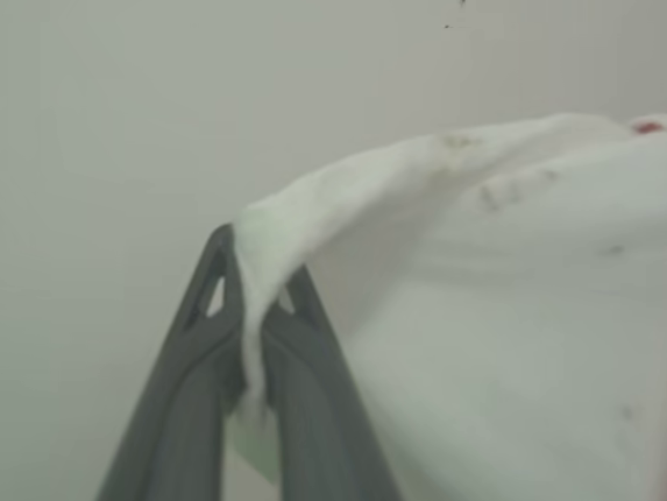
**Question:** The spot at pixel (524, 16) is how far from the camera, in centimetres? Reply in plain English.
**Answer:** The estimated depth of the spot at pixel (524, 16) from the camera is 31.4 cm.

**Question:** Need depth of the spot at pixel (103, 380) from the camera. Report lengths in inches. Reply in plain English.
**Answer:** Along the camera's viewing axis, the spot at pixel (103, 380) is 13.7 in out.

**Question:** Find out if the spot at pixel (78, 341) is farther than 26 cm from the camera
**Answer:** yes

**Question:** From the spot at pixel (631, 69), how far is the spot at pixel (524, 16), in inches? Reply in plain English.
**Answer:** The distance of the spot at pixel (631, 69) from the spot at pixel (524, 16) is about 2.7 in.

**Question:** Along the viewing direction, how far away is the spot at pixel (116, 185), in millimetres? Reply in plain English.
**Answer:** The camera is separated from the spot at pixel (116, 185) by 316 mm.

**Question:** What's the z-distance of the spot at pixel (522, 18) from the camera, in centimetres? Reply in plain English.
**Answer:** In camera coordinates, the spot at pixel (522, 18) has a depth of 31.4 cm.

